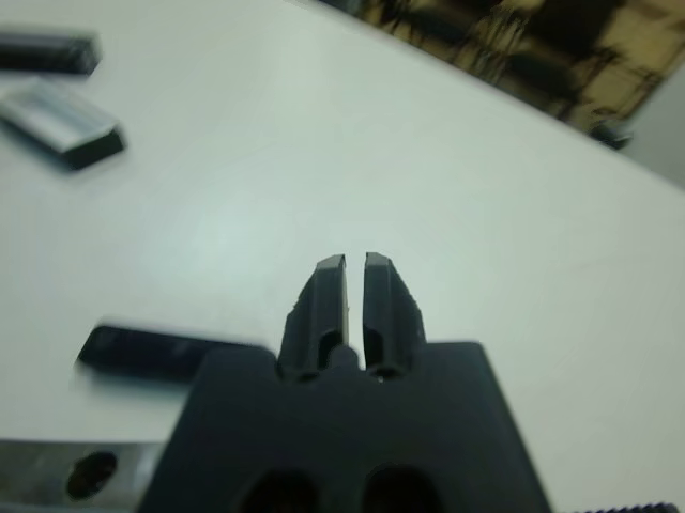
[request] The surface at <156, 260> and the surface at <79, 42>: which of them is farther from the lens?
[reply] The surface at <79, 42>
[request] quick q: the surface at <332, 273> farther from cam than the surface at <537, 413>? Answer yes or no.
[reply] No
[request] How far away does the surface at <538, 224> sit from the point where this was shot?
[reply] 34.8 cm
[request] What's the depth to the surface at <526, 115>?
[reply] 51.8 cm
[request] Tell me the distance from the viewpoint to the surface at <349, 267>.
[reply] 25.1 cm
